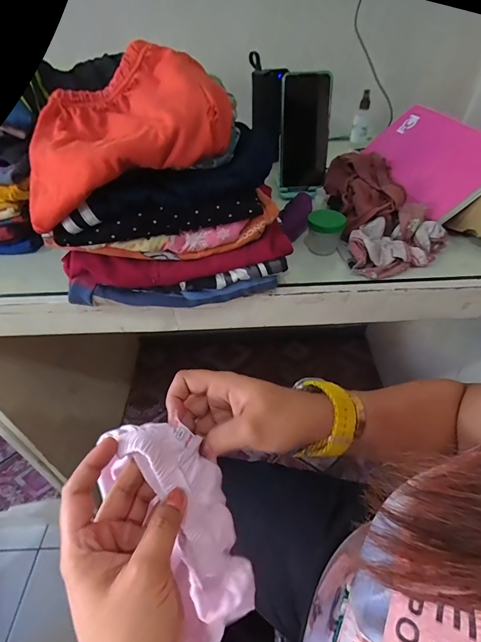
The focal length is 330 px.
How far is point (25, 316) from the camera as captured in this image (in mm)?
429

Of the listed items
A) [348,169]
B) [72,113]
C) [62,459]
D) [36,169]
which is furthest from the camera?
[62,459]

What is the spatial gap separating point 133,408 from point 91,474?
3.180ft

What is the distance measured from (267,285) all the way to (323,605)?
1.057ft

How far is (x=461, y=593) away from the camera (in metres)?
0.156

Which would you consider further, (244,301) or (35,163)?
(244,301)

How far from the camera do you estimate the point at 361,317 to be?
0.448 m

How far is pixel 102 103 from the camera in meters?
0.338

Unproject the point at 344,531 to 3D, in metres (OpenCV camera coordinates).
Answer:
(0.145, 0.292, 0.462)

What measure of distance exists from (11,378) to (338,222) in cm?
59.0

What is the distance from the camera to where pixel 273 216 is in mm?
366

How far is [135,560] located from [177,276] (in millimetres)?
255

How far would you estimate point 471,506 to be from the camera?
176mm

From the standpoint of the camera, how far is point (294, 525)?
1.477 feet

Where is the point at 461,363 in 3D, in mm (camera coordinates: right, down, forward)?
(511, 98, 768)

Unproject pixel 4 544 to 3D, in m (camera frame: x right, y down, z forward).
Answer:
(-0.641, 0.607, 0.900)

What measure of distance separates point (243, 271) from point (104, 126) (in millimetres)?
202

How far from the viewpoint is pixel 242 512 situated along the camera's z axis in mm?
434

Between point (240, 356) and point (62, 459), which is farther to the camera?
point (240, 356)

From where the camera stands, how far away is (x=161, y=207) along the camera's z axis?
0.316 meters

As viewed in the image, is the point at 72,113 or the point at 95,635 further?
the point at 72,113

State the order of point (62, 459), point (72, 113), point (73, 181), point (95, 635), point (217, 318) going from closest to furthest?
point (95, 635) → point (73, 181) → point (72, 113) → point (217, 318) → point (62, 459)

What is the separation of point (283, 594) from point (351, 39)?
99.8cm
